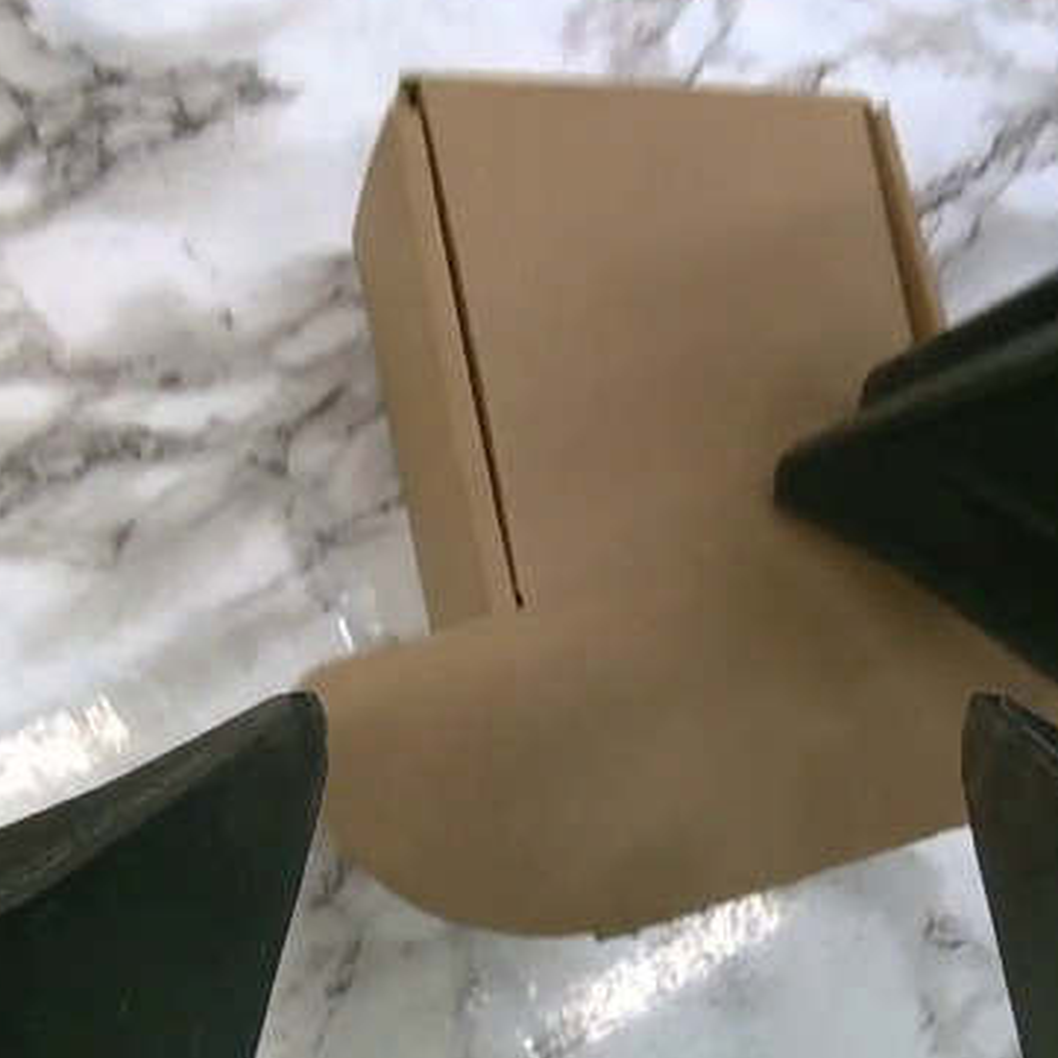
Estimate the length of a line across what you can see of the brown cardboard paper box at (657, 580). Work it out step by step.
Physical size ~ 15.9 cm
Edges: (492, 83), (760, 886)
Size in the image = sqrt((760 - 492)**2 + (886 - 83)**2) = 847 px
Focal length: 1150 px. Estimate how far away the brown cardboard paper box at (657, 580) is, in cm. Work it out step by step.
Depth = focal length * physical size / size in the image = 1150 * 15.9 / 847 = 21.6 cm
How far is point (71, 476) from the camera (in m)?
0.24
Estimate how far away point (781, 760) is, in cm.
21.1
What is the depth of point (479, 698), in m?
0.19
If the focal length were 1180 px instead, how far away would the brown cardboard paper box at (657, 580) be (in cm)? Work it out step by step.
Depth = focal length * physical size / size in the image = 1180 * 15.9 / 847 = 22.2 cm
